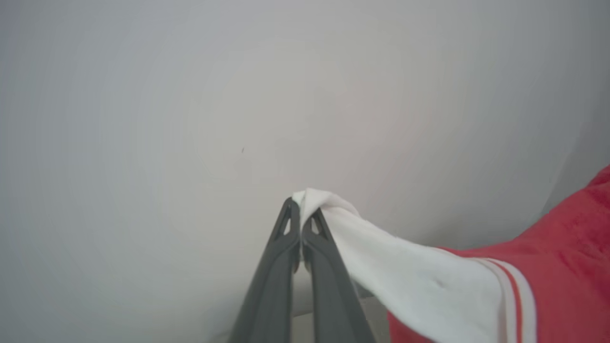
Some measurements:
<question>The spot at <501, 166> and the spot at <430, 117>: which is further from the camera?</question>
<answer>spot at <501, 166></answer>
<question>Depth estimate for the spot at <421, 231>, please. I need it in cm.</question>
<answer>55.1</answer>
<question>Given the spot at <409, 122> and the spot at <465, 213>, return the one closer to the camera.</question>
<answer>spot at <409, 122></answer>
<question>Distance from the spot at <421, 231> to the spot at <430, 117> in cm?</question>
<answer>28.3</answer>
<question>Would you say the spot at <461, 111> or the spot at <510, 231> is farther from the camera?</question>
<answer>spot at <510, 231></answer>
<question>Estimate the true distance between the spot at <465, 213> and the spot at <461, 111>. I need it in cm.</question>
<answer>26.6</answer>
